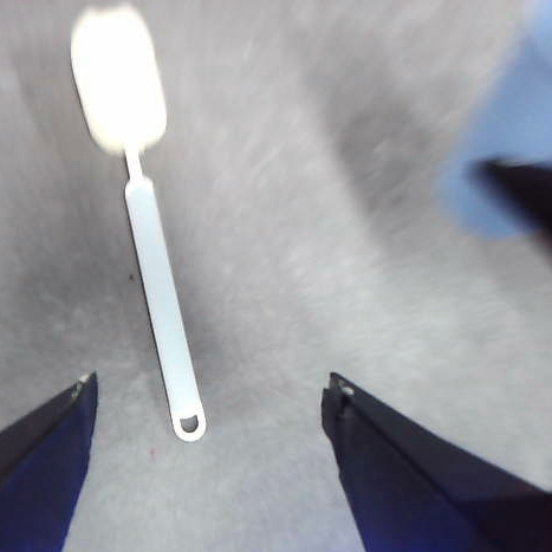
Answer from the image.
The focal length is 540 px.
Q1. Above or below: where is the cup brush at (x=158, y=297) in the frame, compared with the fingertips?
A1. Above

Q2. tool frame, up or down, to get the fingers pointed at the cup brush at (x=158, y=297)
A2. Down

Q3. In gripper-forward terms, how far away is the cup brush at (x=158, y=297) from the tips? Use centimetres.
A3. 19.0 centimetres

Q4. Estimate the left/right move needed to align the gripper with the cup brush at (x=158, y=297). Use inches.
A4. Left 1.3 inches

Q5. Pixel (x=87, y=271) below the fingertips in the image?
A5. No

